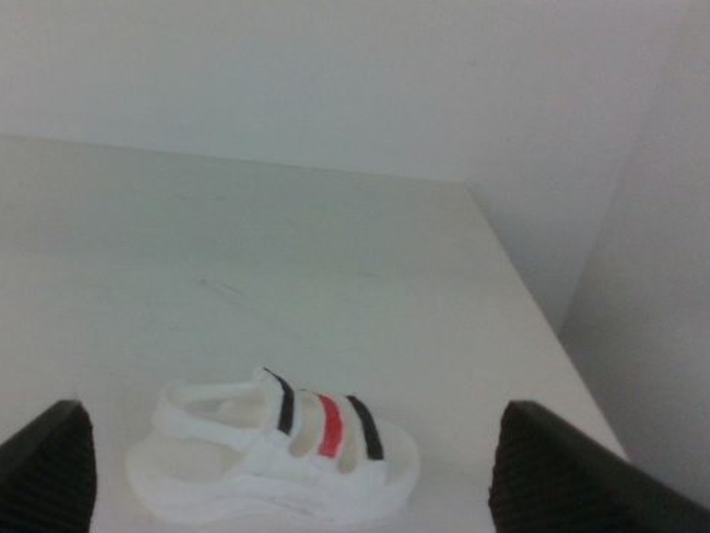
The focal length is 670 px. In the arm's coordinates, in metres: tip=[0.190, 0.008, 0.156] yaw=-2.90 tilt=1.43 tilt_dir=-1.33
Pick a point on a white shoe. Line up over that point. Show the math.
White shoe: pixel (274, 455)
Spot straight below the gripper: below the picture
Offset right in the picture ≈ 0.006 m
Offset up in the picture ≈ 0.143 m
Picture right, in the arm's axes = (cos(yaw), sin(yaw)) = (cos(-2.90), sin(-2.90)) = (-0.971, -0.239)
Picture up, in the arm's axes = (-sin(yaw), cos(yaw)) = (0.239, -0.971)
Move = offset right × picture right + offset up × picture up = 0.006 × (-0.971, -0.239) + 0.143 × (0.239, -0.971) = (0.028, -0.140) m
New position = tip + move = (0.190, 0.008) + (0.028, -0.140) = (0.218, -0.132) m
Length of the move = √(0.028² + (-0.140)²) = 0.143 m
Lined up to begin with (within 0.02 m)? 0.143 ≥ 0.02, so no
